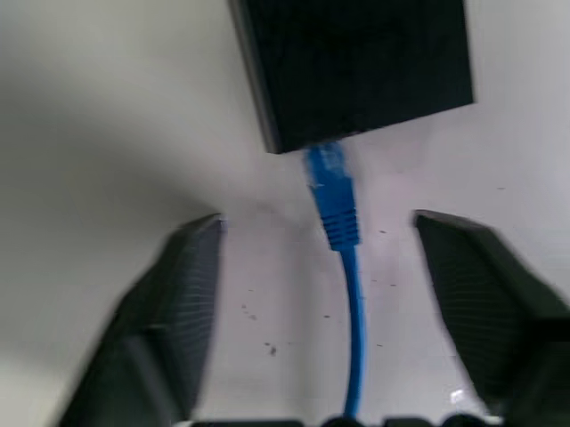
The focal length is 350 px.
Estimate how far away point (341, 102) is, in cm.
8.0
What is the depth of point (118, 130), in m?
0.092
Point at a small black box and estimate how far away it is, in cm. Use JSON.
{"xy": [356, 63], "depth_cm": 7.7}
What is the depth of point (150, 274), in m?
0.070
